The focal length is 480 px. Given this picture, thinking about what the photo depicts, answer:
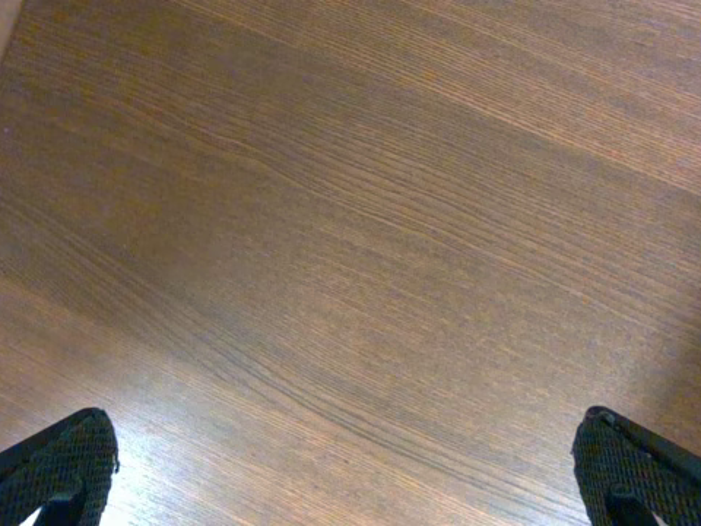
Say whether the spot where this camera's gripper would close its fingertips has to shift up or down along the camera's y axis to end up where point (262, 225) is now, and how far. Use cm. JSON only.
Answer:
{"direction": "up", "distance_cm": 6.4}

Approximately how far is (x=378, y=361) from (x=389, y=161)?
0.517 ft

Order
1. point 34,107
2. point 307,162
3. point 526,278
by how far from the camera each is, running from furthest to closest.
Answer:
point 34,107 → point 307,162 → point 526,278

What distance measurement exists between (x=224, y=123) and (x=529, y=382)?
0.32 metres

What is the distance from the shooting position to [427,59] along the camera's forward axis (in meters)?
0.37

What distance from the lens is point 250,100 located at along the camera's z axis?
1.279 ft

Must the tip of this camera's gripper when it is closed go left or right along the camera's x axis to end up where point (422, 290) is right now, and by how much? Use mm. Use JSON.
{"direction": "right", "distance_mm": 57}

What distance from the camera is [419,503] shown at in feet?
1.20

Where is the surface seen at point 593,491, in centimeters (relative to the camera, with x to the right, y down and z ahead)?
(4.6, 4.3, 8.9)

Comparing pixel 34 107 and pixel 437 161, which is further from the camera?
pixel 34 107

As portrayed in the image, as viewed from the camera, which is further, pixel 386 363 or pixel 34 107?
pixel 34 107

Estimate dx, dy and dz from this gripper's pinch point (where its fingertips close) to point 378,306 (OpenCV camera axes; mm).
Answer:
(23, 0, 278)

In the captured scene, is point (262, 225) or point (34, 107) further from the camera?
point (34, 107)

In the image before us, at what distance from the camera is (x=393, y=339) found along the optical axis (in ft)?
1.22

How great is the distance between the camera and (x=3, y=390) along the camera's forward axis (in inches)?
16.30

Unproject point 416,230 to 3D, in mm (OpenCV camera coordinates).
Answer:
(52, -26, 371)

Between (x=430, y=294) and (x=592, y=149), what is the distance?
16.3 cm

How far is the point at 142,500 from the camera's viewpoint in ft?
1.30

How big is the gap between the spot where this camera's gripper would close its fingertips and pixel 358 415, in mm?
292

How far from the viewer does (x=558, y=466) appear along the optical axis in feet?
1.16

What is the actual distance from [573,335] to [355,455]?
0.19 m

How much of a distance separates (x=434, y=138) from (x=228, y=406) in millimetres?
272

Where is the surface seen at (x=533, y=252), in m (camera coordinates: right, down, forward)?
(0.139, -0.008, 0.359)

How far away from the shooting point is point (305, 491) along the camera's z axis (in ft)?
1.24

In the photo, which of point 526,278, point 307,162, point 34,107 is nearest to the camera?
point 526,278

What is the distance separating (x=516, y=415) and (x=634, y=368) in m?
0.09

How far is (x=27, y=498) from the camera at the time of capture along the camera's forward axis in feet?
0.23
